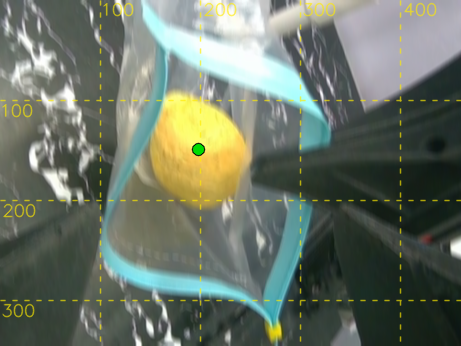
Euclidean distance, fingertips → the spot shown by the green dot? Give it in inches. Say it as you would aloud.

Five inches.

